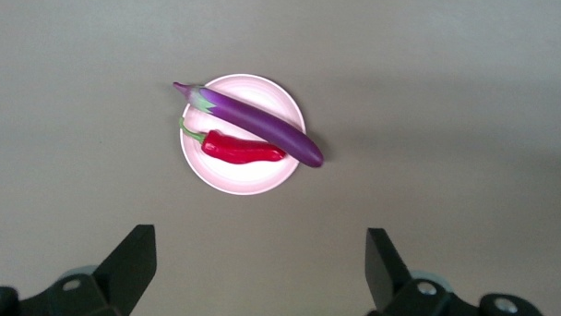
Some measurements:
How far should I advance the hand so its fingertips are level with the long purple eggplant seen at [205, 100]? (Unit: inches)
14.3 inches
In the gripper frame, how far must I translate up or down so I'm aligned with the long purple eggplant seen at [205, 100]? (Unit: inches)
2.0 inches up
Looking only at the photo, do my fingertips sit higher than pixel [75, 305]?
Yes
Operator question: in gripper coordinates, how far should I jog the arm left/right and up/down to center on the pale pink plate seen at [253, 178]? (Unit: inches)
1.6 inches left; 3.3 inches down
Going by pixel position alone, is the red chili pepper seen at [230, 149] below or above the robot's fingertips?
Above
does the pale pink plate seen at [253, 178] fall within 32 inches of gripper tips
Yes
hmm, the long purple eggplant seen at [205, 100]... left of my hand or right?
Left
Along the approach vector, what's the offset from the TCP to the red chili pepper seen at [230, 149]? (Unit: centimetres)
39.4 centimetres
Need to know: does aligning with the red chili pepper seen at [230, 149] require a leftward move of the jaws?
Yes
